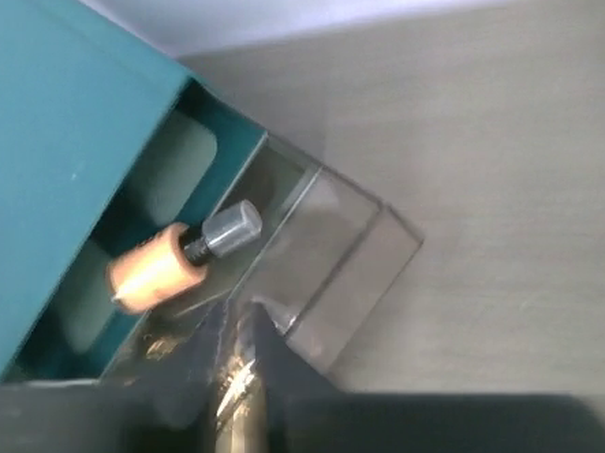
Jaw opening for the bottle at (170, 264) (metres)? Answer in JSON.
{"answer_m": 0.035}
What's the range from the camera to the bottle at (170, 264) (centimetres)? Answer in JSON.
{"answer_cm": 29.0}
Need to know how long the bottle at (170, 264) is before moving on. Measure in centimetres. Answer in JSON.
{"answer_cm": 9.6}
